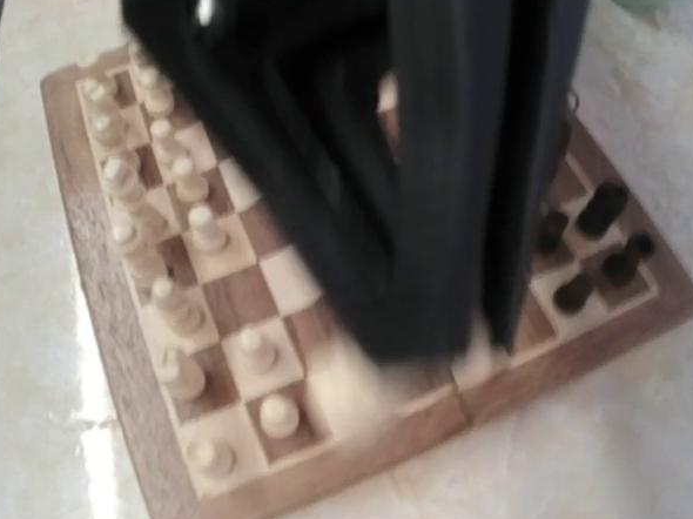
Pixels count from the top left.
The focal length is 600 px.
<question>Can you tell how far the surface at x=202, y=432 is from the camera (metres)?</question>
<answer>0.251 metres</answer>
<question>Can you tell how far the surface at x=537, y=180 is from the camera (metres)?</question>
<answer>0.092 metres</answer>
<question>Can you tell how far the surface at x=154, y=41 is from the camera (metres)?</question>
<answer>0.091 metres</answer>
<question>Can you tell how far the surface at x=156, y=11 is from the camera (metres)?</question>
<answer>0.089 metres</answer>
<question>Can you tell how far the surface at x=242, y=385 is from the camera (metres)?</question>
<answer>0.260 metres</answer>
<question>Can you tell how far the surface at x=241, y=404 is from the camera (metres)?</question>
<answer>0.257 metres</answer>
